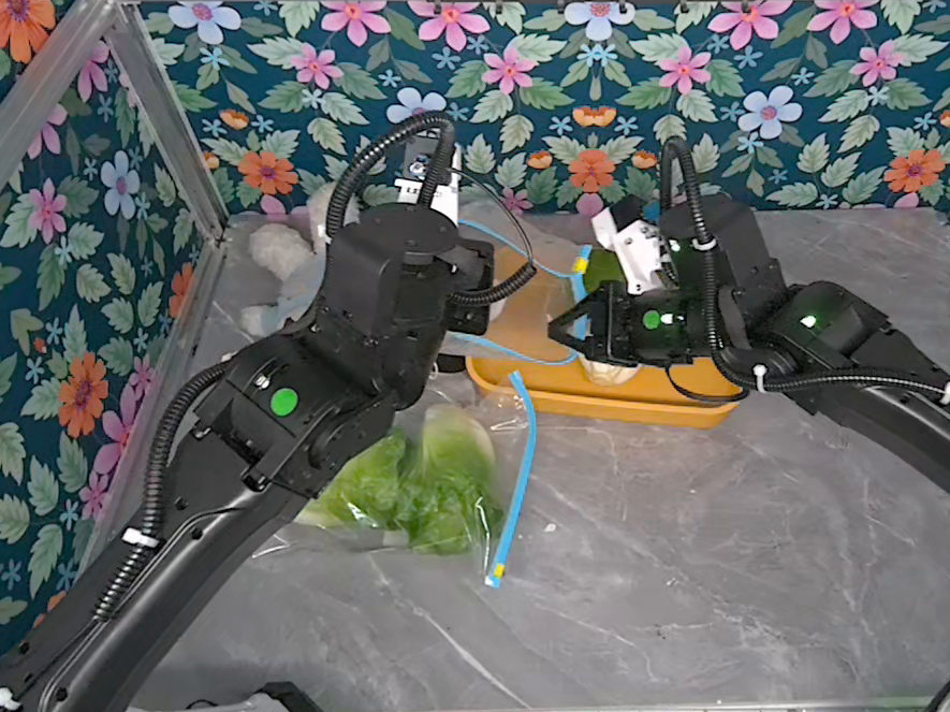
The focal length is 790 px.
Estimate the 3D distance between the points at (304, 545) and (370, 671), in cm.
15.2
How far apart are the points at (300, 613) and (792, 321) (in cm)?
63.9
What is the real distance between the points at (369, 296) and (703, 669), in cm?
61.2
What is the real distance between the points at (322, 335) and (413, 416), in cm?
46.8
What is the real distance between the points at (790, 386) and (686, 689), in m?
0.45
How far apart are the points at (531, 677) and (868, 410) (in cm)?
50.6
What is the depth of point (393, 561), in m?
0.89
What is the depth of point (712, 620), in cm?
85.1
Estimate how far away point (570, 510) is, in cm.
93.1
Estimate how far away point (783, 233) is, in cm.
122.8
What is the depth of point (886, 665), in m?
0.82
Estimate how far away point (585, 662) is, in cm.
82.8
